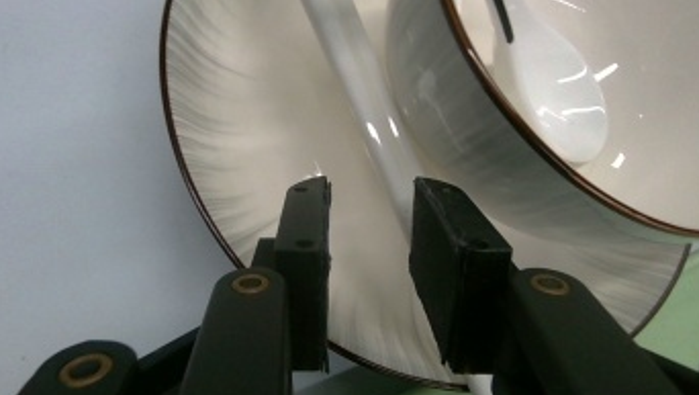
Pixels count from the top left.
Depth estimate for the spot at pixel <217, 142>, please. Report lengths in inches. 5.0 inches
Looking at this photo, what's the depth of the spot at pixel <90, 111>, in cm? 13.3 centimeters
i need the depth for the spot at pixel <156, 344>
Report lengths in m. 0.122 meters
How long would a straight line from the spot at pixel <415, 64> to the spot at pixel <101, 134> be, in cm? 9.7 centimeters
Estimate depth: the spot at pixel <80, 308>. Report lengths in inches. 4.7 inches
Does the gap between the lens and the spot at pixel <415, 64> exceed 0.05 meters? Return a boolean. True
